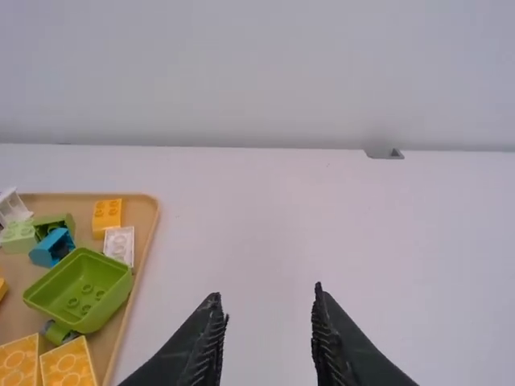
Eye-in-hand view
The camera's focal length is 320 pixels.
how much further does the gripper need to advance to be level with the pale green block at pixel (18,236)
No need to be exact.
22 cm.
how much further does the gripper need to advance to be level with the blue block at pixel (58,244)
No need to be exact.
21 cm.
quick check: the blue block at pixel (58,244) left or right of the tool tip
That's left.
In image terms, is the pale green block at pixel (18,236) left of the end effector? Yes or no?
Yes
